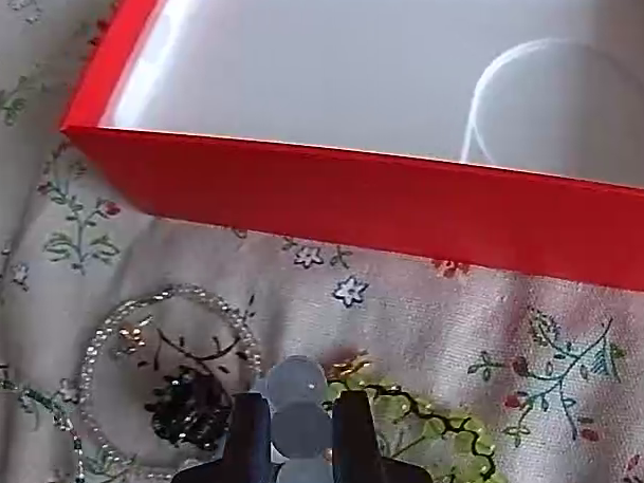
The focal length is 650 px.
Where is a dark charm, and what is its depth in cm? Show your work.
Pixel: (191, 405)
Edges: (179, 444), (197, 370)
Span in the image = √((197 - 179)² + (444 - 370)²) = 76 px
True span ≈ 2.3 cm
Depth = focal length × true span / span in the image = 650 × 2.3 / 76 = 19.7 cm
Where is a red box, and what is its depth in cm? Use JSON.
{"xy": [443, 209], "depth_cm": 16.1}
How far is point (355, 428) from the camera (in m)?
0.10
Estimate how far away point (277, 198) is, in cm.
18.3
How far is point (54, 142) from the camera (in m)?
0.25
